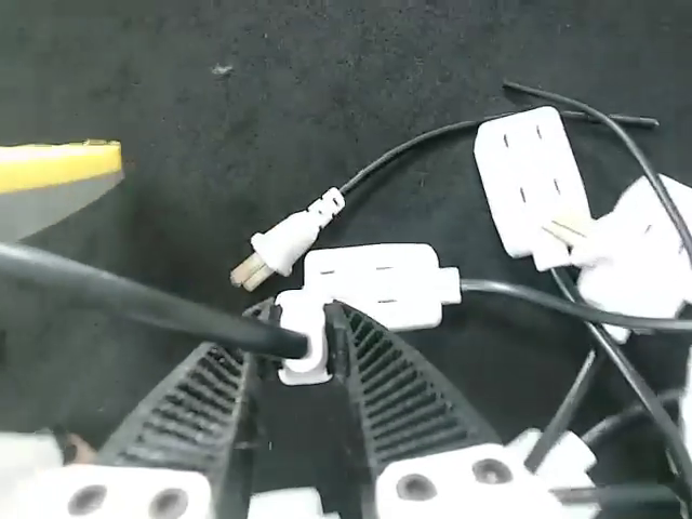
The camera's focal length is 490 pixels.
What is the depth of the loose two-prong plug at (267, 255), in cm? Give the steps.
True size ≈ 4.8 cm
Endpoints: (230, 278), (335, 216)
Size in the image = √((335 - 230)² + (278 - 216)²) = 122 px
Distance from the camera = focal length · true size / size in the image = 490 · 4.8 / 122 = 19.3 cm
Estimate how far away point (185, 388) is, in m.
0.096
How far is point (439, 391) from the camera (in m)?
0.094
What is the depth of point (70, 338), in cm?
21.8
